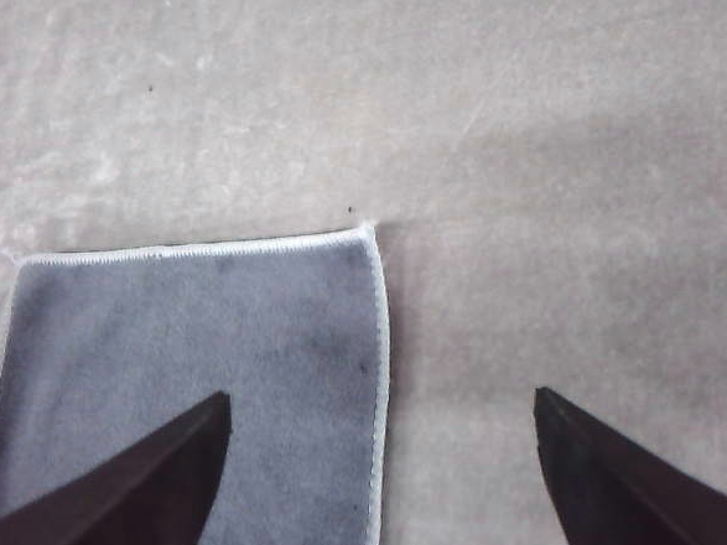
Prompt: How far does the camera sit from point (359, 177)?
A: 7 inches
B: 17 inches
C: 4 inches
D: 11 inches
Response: D

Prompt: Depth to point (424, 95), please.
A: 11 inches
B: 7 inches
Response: A

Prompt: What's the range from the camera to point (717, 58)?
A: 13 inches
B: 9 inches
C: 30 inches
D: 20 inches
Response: B

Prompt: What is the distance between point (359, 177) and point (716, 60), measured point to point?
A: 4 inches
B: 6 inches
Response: B

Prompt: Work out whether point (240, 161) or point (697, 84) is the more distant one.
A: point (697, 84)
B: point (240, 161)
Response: B

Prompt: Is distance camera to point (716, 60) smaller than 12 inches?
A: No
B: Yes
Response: B

